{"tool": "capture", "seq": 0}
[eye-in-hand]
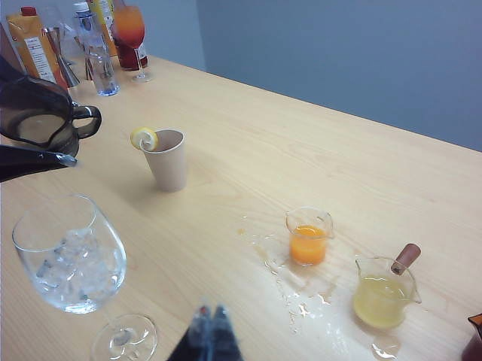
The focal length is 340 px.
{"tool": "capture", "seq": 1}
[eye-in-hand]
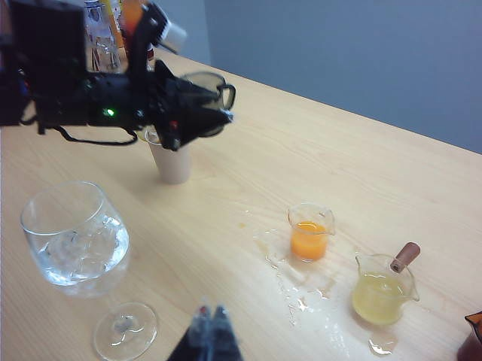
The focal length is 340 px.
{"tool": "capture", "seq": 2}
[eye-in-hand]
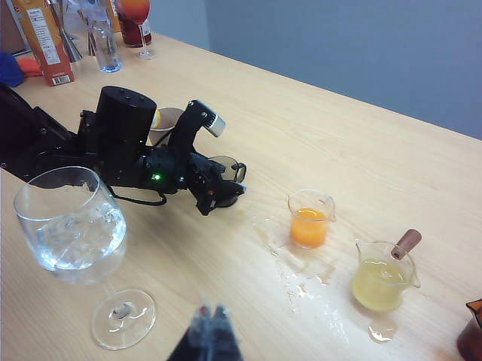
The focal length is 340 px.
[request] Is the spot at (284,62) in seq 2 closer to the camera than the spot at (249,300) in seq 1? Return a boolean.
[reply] false
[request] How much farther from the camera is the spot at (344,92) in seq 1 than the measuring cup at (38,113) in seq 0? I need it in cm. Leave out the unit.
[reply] 115.4
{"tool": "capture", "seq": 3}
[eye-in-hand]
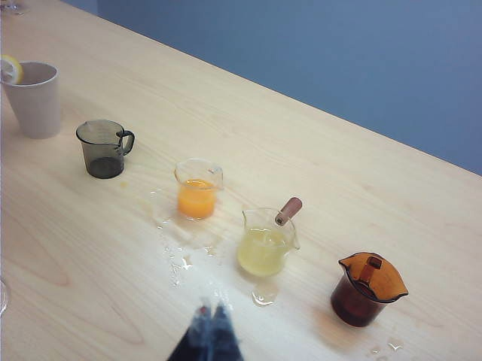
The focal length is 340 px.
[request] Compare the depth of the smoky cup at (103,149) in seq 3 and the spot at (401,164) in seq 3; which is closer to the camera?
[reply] smoky cup at (103,149) in seq 3
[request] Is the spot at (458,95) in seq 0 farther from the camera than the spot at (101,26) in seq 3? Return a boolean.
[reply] true
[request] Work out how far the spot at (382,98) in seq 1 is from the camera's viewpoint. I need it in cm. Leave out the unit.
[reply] 134.8
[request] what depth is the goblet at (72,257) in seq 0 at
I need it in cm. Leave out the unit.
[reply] 29.3
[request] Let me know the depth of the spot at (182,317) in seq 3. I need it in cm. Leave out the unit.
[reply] 34.9
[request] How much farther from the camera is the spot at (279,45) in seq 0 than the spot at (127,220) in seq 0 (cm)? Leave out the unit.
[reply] 95.1
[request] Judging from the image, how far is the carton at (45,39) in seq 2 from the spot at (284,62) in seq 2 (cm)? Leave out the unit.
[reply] 103.1
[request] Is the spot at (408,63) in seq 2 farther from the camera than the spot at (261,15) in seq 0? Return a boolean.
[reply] false
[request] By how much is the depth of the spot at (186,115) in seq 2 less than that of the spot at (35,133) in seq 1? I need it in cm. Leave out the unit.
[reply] 34.3
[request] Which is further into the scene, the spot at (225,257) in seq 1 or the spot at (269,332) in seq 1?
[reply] spot at (225,257) in seq 1
